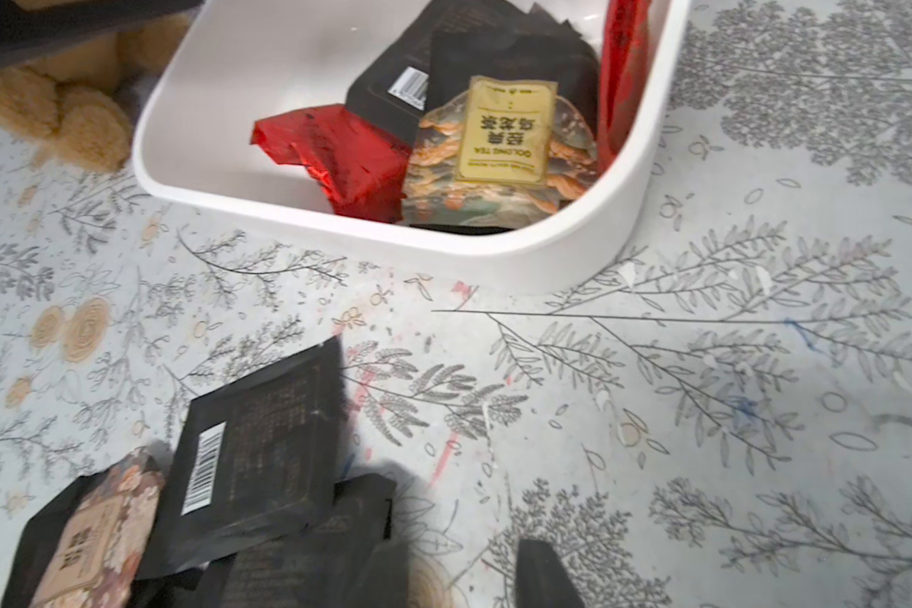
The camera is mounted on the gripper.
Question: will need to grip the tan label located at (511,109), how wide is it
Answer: ~4 cm

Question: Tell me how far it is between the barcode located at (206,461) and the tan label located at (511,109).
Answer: ~20 cm

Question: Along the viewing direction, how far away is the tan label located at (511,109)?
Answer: ~22 cm

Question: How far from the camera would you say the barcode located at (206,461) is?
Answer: ~23 cm

